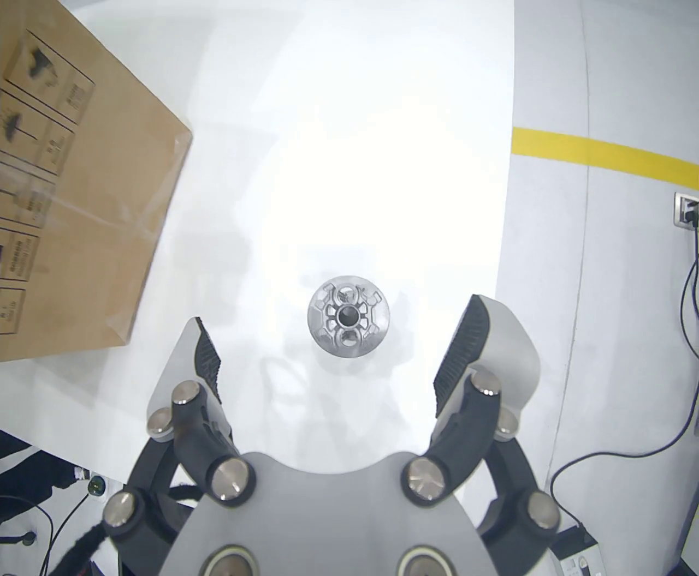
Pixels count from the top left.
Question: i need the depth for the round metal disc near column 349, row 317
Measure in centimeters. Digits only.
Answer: 18.8

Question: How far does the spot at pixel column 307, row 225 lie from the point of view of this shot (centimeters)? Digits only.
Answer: 25.4

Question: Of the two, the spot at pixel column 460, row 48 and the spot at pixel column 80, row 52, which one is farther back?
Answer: spot at pixel column 460, row 48

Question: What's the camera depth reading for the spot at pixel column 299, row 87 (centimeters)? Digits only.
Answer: 25.8

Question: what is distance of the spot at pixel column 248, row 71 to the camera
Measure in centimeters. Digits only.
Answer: 26.5

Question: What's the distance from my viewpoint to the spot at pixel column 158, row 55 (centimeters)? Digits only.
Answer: 28.0

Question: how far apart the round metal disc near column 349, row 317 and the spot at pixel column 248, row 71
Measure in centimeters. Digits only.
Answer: 28.4

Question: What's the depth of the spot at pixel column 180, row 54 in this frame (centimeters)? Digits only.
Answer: 27.6

